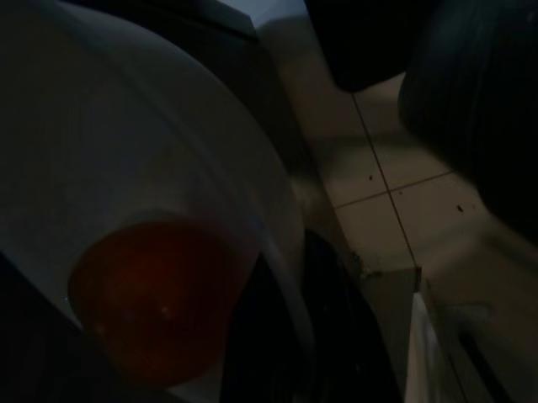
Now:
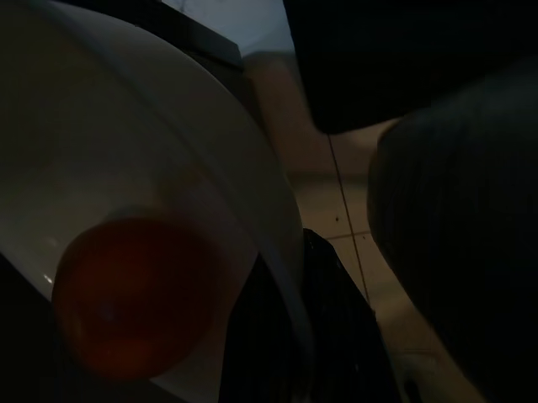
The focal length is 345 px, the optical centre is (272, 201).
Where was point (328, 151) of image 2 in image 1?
[353, 109]
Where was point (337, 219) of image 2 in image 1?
[370, 177]
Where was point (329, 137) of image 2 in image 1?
[353, 96]
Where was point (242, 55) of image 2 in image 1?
[256, 25]
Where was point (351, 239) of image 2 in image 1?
[387, 196]
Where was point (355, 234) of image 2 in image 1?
[391, 190]
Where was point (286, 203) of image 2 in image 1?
on the gripper
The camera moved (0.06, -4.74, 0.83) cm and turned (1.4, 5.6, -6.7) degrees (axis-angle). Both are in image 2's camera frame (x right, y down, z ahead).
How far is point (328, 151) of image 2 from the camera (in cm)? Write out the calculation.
Match in image 1: (353, 109)
Lens distortion: small
With the camera's turn undone = (353, 109) rotated by (-1.4, -5.6, 6.7) degrees = (327, 127)
Parallax in y = 127 − 151 = -24 px
Pixels from centre = 127 − 201 = -74 px
Depth = (focal length × move down − pixels from centre × move ahead) / parallax = (345 × (-4.74) − (-74) × 0.83) / (-24) = (-1635.3 − (-61.42)) / (-24) = -1573.88 / (-24) = 65.6 cm
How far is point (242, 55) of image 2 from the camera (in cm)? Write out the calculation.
Match in image 1: (256, 25)
Lens distortion: small
With the camera's turn undone = (256, 25) rotated by (-1.4, -5.6, 6.7) degrees = (243, 32)
Parallax in y = 32 − 55 = -23 px
Pixels from centre = 32 − 201 = -169 px
Depth = (focal length × move down − pixels from centre × move ahead) / parallax = (345 × (-4.74) − (-169) × 0.83) / (-23) = (-1635.3 − (-140.27)) / (-23) = -1495.03 / (-23) = 65.0 cm
